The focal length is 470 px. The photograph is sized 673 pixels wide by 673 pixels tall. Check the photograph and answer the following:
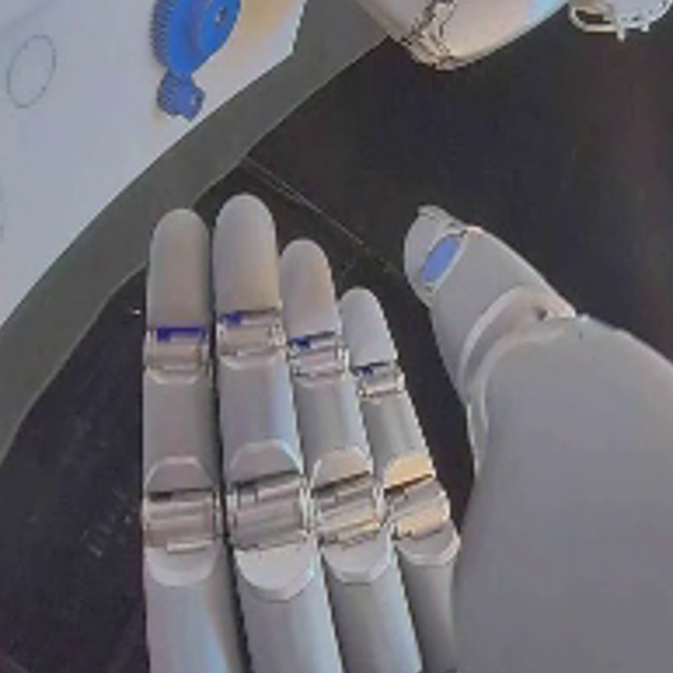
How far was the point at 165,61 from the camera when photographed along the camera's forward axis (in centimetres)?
23.2

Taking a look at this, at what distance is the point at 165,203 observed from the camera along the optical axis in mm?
348

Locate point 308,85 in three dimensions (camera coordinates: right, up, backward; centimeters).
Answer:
(-4.1, 21.9, -50.7)

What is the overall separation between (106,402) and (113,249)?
0.563 meters

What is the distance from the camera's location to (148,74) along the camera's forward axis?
0.237 m

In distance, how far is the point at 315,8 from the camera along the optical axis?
40.0 cm

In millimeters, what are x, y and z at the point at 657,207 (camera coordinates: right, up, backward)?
(671, 246, -837)

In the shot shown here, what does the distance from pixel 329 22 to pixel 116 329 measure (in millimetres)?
576

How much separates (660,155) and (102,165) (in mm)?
982

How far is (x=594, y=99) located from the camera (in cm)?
78.7

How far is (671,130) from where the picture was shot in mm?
765

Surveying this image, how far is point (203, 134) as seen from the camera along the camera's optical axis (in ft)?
1.172

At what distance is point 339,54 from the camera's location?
1.768 ft

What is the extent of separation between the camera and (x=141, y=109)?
0.248 m

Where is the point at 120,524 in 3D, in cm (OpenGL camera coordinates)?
(-35.8, -22.3, -71.9)

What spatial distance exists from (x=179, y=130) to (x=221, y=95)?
47mm
